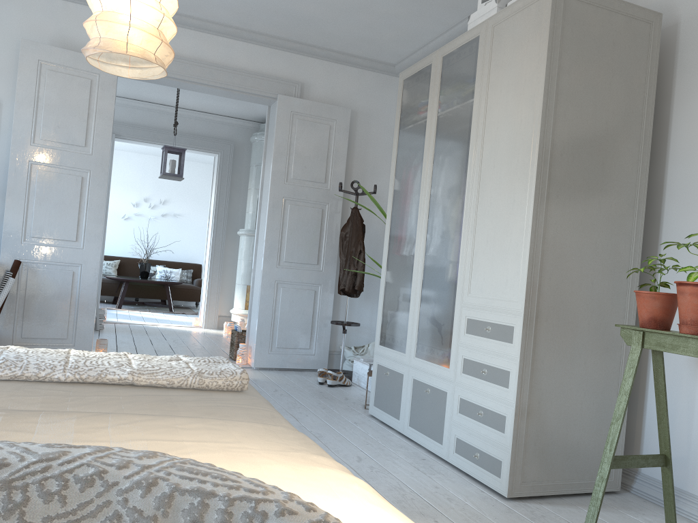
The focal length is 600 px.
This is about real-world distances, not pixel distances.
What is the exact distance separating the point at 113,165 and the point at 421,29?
8.22 metres

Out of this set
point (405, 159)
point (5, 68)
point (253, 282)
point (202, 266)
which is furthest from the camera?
point (202, 266)

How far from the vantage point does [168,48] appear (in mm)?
2315

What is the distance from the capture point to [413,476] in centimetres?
270

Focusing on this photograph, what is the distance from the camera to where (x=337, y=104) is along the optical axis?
540cm

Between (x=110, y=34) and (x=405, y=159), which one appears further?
(x=405, y=159)

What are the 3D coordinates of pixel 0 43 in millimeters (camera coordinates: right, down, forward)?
(-2555, -1682, 4429)

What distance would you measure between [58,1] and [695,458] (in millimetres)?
5040

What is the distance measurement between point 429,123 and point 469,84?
2327mm

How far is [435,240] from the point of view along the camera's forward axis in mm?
5441

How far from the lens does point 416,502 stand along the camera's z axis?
238 centimetres

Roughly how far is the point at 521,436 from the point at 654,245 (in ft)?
3.67

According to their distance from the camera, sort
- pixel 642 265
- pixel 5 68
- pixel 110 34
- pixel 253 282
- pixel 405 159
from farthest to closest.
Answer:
pixel 405 159, pixel 253 282, pixel 5 68, pixel 642 265, pixel 110 34

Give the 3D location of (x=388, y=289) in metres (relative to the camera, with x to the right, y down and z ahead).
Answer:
(0.41, 0.18, 6.27)

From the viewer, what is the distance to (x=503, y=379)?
102 inches

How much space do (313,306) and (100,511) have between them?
4.96m

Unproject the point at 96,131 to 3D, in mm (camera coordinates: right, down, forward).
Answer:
(-1923, -1078, 4601)

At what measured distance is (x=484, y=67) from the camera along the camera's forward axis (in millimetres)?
2933

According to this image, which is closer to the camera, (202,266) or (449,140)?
(449,140)

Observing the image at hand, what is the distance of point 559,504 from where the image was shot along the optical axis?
250cm

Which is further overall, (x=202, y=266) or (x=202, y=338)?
(x=202, y=266)

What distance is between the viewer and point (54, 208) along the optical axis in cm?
448

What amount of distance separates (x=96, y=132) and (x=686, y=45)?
12.9 ft
